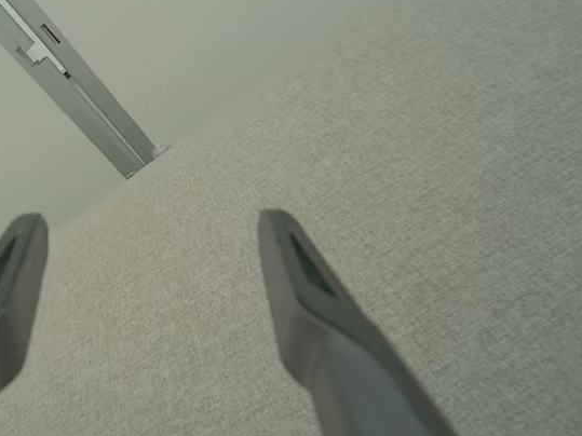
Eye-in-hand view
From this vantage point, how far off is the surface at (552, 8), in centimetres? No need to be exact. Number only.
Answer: 37
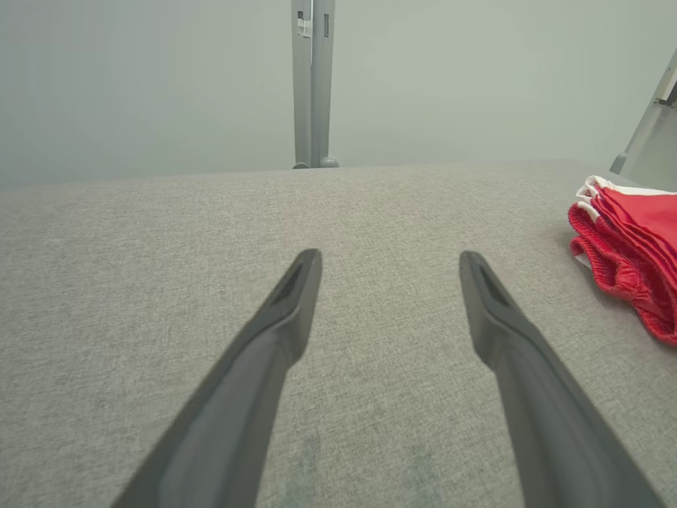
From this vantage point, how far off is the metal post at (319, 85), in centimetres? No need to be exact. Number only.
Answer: 64
